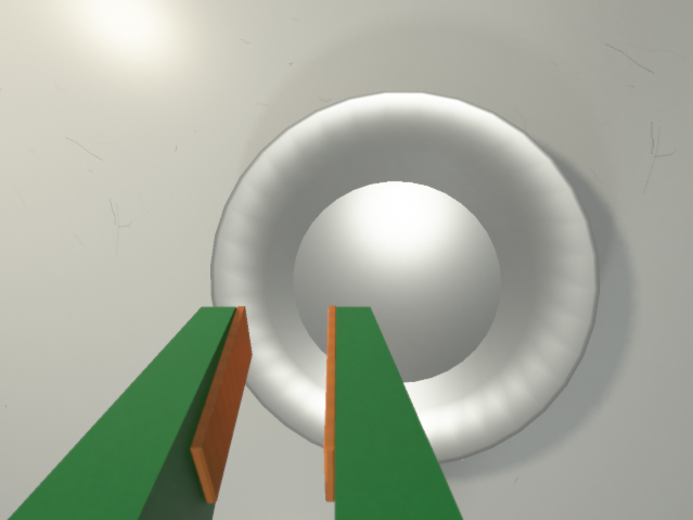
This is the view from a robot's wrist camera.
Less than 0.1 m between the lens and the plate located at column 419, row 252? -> No
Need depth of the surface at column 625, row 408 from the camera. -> 0.271 m
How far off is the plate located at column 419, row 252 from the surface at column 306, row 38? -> 0.150 m
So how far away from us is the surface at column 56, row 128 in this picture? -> 0.289 m
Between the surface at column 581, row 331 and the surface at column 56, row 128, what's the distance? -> 0.368 m
